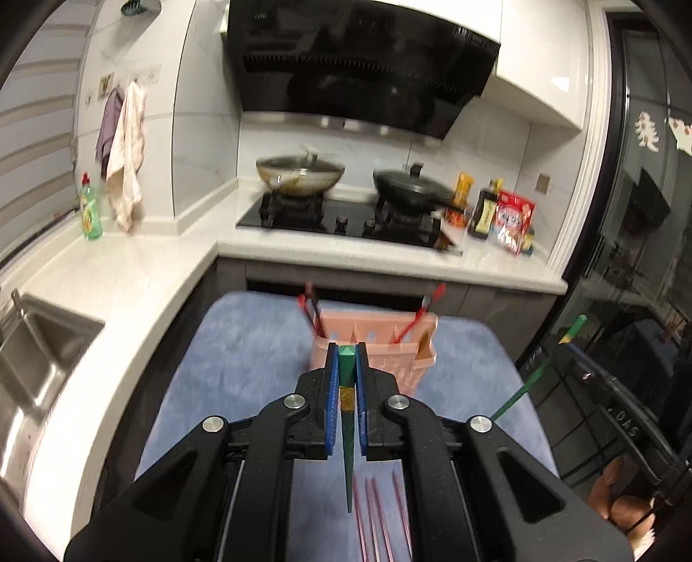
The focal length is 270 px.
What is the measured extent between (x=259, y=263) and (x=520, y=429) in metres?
0.764

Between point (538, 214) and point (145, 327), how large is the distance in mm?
1523

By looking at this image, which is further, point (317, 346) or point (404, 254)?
point (404, 254)

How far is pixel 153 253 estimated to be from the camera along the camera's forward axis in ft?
1.861

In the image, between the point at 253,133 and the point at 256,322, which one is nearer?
the point at 256,322

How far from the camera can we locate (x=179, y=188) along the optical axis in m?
0.629

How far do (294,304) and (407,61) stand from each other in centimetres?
83.5

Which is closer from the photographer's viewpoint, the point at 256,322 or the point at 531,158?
the point at 256,322

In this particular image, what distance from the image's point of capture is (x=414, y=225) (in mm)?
992

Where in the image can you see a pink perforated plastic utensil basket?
[381, 341]

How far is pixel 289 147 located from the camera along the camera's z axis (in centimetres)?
108.1

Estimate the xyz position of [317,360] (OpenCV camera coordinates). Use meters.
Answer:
(-0.039, 0.106, 0.342)

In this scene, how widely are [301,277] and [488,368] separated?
554mm

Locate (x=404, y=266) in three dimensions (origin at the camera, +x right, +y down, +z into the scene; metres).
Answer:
(0.167, -0.040, 0.755)

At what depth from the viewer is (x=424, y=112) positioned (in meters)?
0.901

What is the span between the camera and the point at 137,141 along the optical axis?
0.485 m

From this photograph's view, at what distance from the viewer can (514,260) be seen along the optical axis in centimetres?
94.3

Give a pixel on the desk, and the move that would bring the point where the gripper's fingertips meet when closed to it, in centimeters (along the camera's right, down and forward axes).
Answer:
(242, 346), offset (-19.5, 8.8, 33.2)

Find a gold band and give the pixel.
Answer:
[347, 397]

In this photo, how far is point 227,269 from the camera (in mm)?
736
